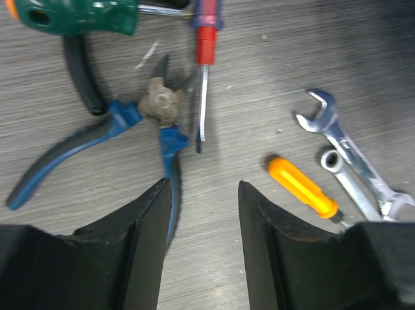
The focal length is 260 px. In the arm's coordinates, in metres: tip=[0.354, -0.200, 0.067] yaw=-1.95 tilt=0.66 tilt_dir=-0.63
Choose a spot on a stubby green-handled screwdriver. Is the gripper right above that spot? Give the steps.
Stubby green-handled screwdriver: pixel (79, 15)
Spot straight below the gripper: (191, 161)
Offset right in the image: about -0.063 m
Offset up in the image: about 0.090 m
Image right, in the arm's axes = (cos(yaw), sin(yaw)) = (cos(-1.95), sin(-1.95)) = (-0.370, -0.929)
Image up, in the arm's axes = (-sin(yaw), cos(yaw)) = (0.929, -0.370)
Move = offset right * image right + offset up * image up = -0.063 * (-0.370, -0.929) + 0.090 * (0.929, -0.370) = (0.107, 0.025) m
Goal = tip + move = (0.354, -0.200) + (0.107, 0.025) = (0.461, -0.175) m
Length of the move = sqrt(0.107^2 + 0.025^2) = 0.110 m
Lined up (within 0.02 m)? 0.110 >= 0.02, so no
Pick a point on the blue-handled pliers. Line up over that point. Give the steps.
Blue-handled pliers: pixel (161, 105)
Spot straight below the gripper: (191, 161)
Offset right in the image: about -0.023 m
Offset up in the image: about 0.044 m
Image right, in the arm's axes = (cos(yaw), sin(yaw)) = (cos(-1.95), sin(-1.95)) = (-0.370, -0.929)
Image up, in the arm's axes = (-sin(yaw), cos(yaw)) = (0.929, -0.370)
Move = offset right * image right + offset up * image up = -0.023 * (-0.370, -0.929) + 0.044 * (0.929, -0.370) = (0.049, 0.005) m
Goal = tip + move = (0.354, -0.200) + (0.049, 0.005) = (0.403, -0.195) m
Length of the move = sqrt(0.049^2 + 0.005^2) = 0.049 m
Lined up before the move (within 0.02 m)? 0.049 >= 0.02, so no
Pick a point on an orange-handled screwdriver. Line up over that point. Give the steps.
Orange-handled screwdriver: pixel (304, 187)
Spot straight below the gripper: (191, 161)
Offset right in the image: about 0.089 m
Offset up in the image: about -0.021 m
Image right, in the arm's axes = (cos(yaw), sin(yaw)) = (cos(-1.95), sin(-1.95)) = (-0.370, -0.929)
Image up, in the arm's axes = (-sin(yaw), cos(yaw)) = (0.929, -0.370)
Move = offset right * image right + offset up * image up = 0.089 * (-0.370, -0.929) + (-0.021) * (0.929, -0.370) = (-0.052, -0.075) m
Goal = tip + move = (0.354, -0.200) + (-0.052, -0.075) = (0.302, -0.275) m
Length of the move = sqrt((-0.052)^2 + (-0.075)^2) = 0.091 m
Lined up before the move (within 0.02 m)? 0.091 >= 0.02, so no
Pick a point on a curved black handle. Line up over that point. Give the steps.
Curved black handle: pixel (81, 74)
Spot straight below the gripper: (191, 161)
Offset right in the image: about -0.071 m
Offset up in the image: about 0.063 m
Image right, in the arm's axes = (cos(yaw), sin(yaw)) = (cos(-1.95), sin(-1.95)) = (-0.370, -0.929)
Image up, in the arm's axes = (-sin(yaw), cos(yaw)) = (0.929, -0.370)
Move = offset right * image right + offset up * image up = -0.071 * (-0.370, -0.929) + 0.063 * (0.929, -0.370) = (0.085, 0.043) m
Goal = tip + move = (0.354, -0.200) + (0.085, 0.043) = (0.439, -0.157) m
Length of the move = sqrt(0.085^2 + 0.043^2) = 0.095 m
Lined up before the move (within 0.02 m)? 0.095 >= 0.02, so no
